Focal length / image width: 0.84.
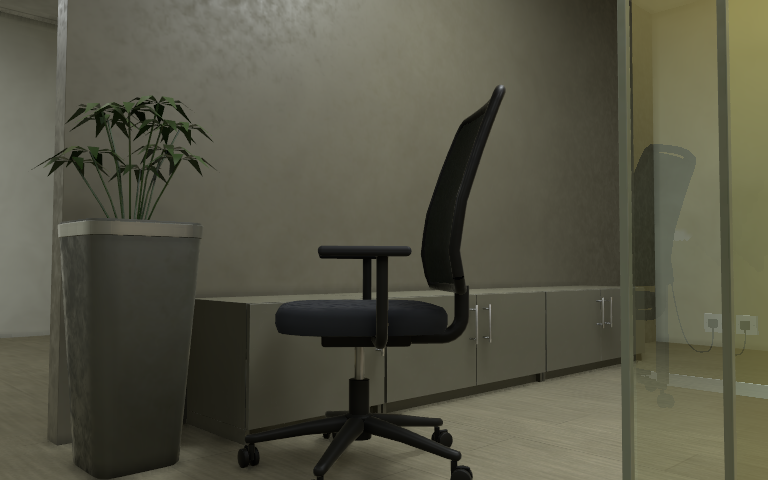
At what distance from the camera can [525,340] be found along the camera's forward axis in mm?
3121

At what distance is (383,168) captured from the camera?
121.43 inches

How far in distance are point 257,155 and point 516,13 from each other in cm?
208.8

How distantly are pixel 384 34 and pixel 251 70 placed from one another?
0.806 m

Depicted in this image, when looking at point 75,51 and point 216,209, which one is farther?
point 216,209

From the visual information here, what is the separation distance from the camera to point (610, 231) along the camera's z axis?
181.26 inches

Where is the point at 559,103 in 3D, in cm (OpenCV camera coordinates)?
(113.5, -88.3, 418.3)

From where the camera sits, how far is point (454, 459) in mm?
1670

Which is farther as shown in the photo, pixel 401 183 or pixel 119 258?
pixel 401 183

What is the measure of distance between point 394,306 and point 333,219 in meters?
1.139

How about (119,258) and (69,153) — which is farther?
(69,153)

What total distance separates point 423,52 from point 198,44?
4.155 feet

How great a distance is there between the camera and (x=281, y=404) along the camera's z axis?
2149 millimetres

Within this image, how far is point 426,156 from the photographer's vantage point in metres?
3.295

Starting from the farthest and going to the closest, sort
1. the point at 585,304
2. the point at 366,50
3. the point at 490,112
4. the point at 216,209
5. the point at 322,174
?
the point at 585,304
the point at 366,50
the point at 322,174
the point at 216,209
the point at 490,112

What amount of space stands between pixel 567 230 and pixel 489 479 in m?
2.715

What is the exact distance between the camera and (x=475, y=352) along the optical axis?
285.6 cm

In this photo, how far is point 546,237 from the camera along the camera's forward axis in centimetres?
403.5

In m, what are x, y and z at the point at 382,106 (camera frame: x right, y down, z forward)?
(-0.007, -0.638, 3.091)

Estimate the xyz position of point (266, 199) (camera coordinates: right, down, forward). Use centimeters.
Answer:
(-47.7, -16.5, 262.8)

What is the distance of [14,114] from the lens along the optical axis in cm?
521.1

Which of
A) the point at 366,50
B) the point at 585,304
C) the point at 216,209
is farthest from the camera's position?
the point at 585,304

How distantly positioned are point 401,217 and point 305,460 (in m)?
1.494
